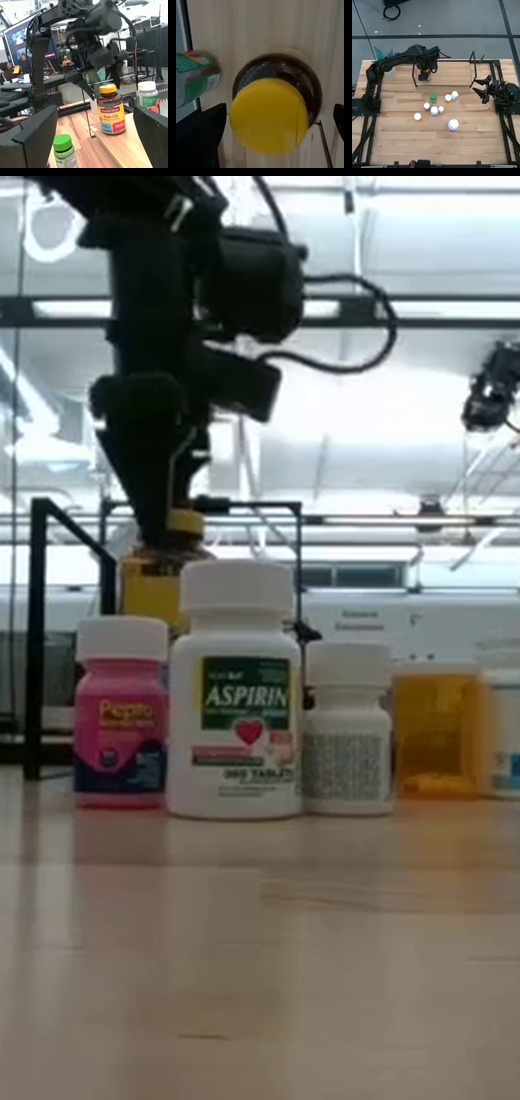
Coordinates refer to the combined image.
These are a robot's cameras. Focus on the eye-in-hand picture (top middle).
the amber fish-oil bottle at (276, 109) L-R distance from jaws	Left: 0.3 inches.
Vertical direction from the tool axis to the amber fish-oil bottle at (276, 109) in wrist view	Up.
